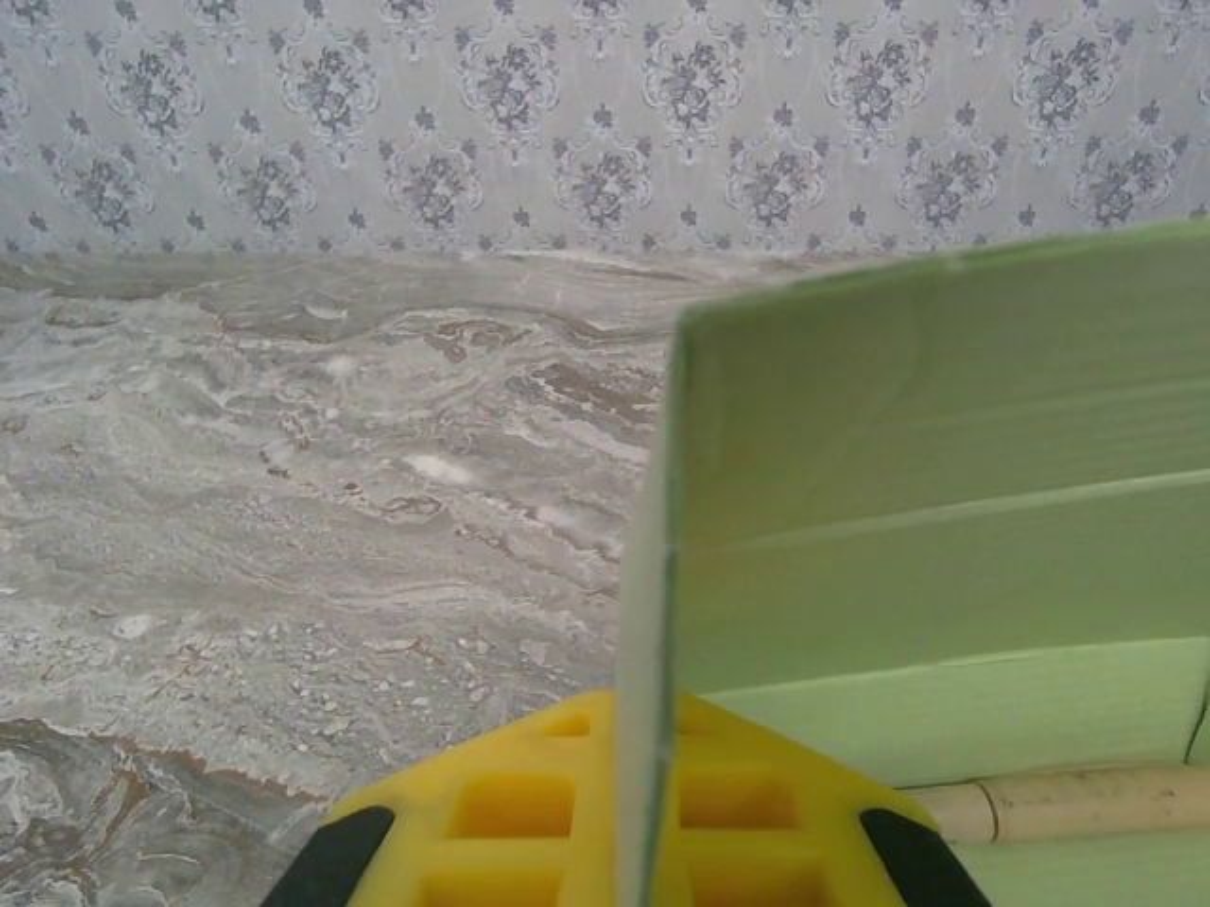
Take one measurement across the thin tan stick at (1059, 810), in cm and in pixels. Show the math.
Physical span ≈ 1.4 cm
Opposite edges: (1057, 772), (1062, 838)
Span in the image = √((1062 − 1057)² + (838 − 772)²) = 66 px
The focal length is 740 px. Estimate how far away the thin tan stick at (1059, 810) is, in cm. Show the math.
Distance from the camera = focal length × physical span ÷ span in the image = 740 × 1.4 ÷ 66 = 15.7 cm
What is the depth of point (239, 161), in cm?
49.9
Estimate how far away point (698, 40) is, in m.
0.45
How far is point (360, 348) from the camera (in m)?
0.38
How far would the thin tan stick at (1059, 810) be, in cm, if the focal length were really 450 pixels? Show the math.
Distance from the camera = focal length × physical span ÷ span in the image = 450 × 1.4 ÷ 66 = 9.5 cm
